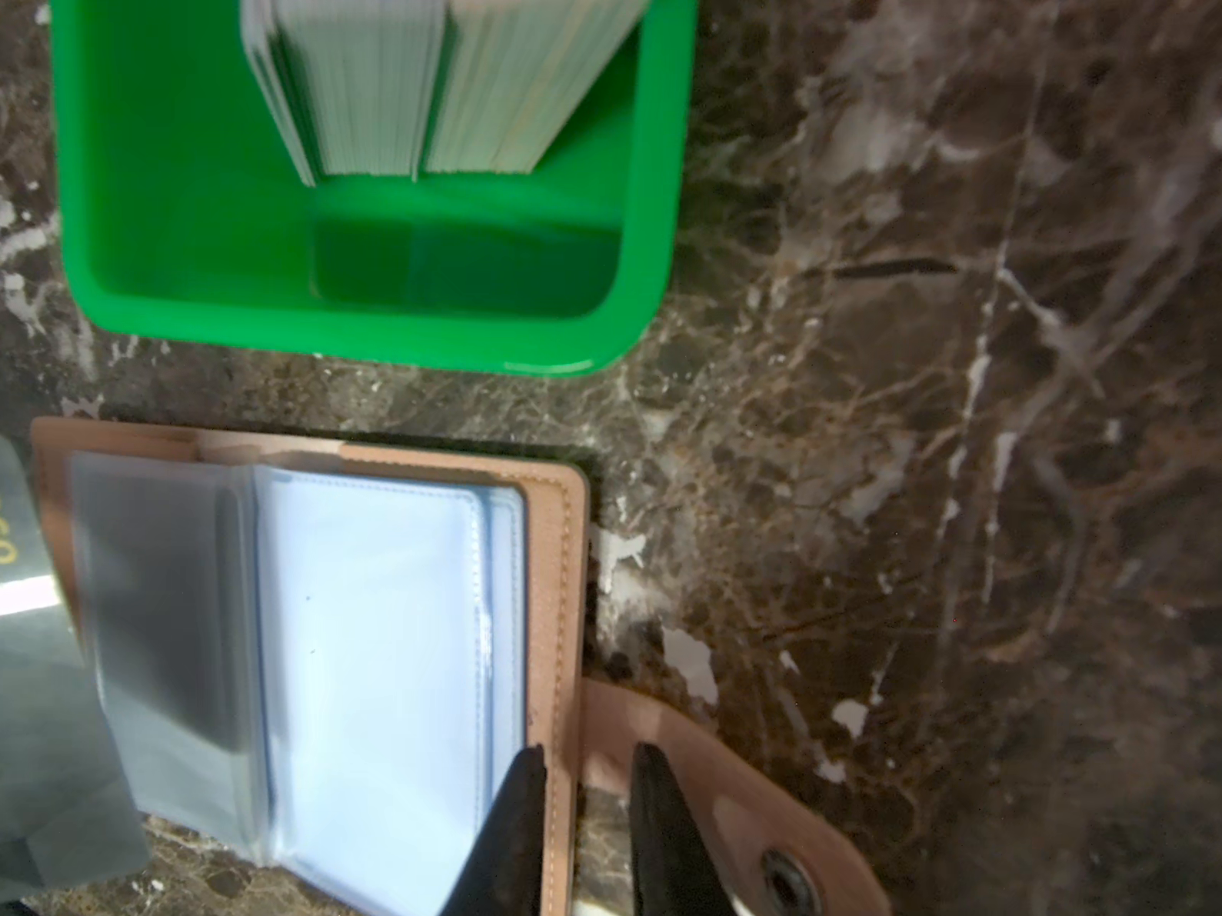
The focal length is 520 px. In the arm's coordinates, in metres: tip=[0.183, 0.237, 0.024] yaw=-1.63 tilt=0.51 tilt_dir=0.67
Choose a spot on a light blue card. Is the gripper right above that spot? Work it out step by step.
Light blue card: pixel (378, 639)
Going straight down, the gripper lands at: (595, 742)
Error right in the image ≈ -0.046 m
Error up in the image ≈ 0.017 m
Image right, in the arm's axes = (cos(yaw), sin(yaw)) = (cos(-1.63), sin(-1.63)) = (-0.059, -0.998)
Image up, in the arm's axes = (-sin(yaw), cos(yaw)) = (0.998, -0.059)
Move = error right · image right + error up · image up = -0.046 · (-0.059, -0.998) + 0.017 · (0.998, -0.059) = (0.020, 0.045) m
Target = tip + move = (0.183, 0.237) + (0.020, 0.045) = (0.203, 0.282) m
Length of the move = √(0.020² + 0.045²) = 0.049 m
Lined up (within 0.02 m)? 0.049 ≥ 0.02, so no
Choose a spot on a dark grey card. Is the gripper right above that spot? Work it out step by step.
Dark grey card: pixel (25, 711)
Going straight down, the gripper lands at: (595, 742)
Error right in the image ≈ -0.097 m
Error up in the image ≈ 0.010 m
Image right, in the arm's axes = (cos(yaw), sin(yaw)) = (cos(-1.63), sin(-1.63)) = (-0.059, -0.998)
Image up, in the arm's axes = (-sin(yaw), cos(yaw)) = (0.998, -0.059)
Move = error right · image right + error up · image up = -0.097 · (-0.059, -0.998) + 0.010 · (0.998, -0.059) = (0.016, 0.096) m
Target = tip + move = (0.183, 0.237) + (0.016, 0.096) = (0.199, 0.333) m
Length of the move = √(0.016² + 0.096²) = 0.097 m
Lined up (within 0.02 m)? 0.097 ≥ 0.02, so no
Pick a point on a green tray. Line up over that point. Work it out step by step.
Green tray: pixel (171, 239)
Going straight down, the gripper lands at: (595, 742)
Error right in the image ≈ -0.067 m
Error up in the image ≈ 0.090 m
Image right, in the arm's axes = (cos(yaw), sin(yaw)) = (cos(-1.63), sin(-1.63)) = (-0.059, -0.998)
Image up, in the arm's axes = (-sin(yaw), cos(yaw)) = (0.998, -0.059)
Move = error right · image right + error up · image up = -0.067 · (-0.059, -0.998) + 0.090 · (0.998, -0.059) = (0.094, 0.062) m
Target = tip + move = (0.183, 0.237) + (0.094, 0.062) = (0.277, 0.299) m
Length of the move = √(0.094² + 0.062²) = 0.113 m
Lined up before moving (within 0.02 m)? 0.113 ≥ 0.02, so no
